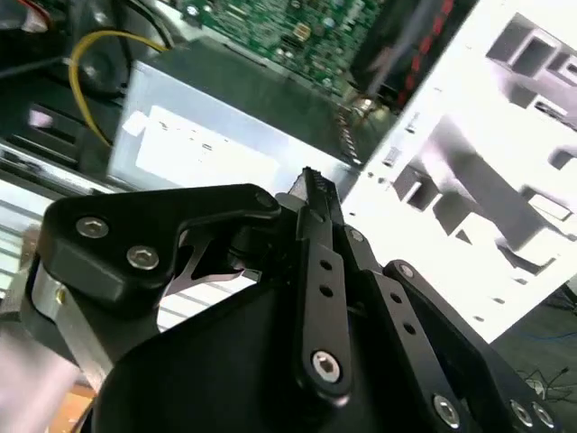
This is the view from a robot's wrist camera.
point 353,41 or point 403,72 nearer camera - point 403,72
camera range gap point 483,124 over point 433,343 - 245 millimetres
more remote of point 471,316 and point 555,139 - point 471,316
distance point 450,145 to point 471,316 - 270 millimetres
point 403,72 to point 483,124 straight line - 210 millimetres
